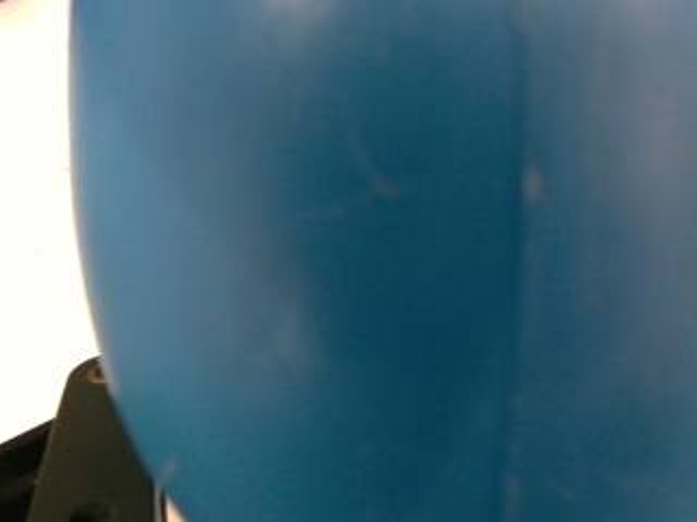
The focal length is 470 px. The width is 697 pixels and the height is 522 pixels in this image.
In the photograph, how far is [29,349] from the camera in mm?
176

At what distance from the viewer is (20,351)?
6.92 inches

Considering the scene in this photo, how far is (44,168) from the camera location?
0.755ft

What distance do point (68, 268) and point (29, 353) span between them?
0.041 m

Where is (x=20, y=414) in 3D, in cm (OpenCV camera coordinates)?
(-12.1, 5.7, 16.2)

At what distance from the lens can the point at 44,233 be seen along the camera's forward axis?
0.681 ft

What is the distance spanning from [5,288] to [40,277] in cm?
1.5

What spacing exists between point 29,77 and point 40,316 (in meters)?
0.176

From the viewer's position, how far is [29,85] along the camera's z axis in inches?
10.52

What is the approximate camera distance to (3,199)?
21.8 centimetres

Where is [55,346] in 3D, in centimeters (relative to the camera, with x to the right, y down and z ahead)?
(-11.7, 3.4, 17.8)

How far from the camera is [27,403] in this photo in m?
0.165

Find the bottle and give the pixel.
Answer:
(410,251)

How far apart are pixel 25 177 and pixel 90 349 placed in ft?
0.365

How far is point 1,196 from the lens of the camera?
21.8 cm
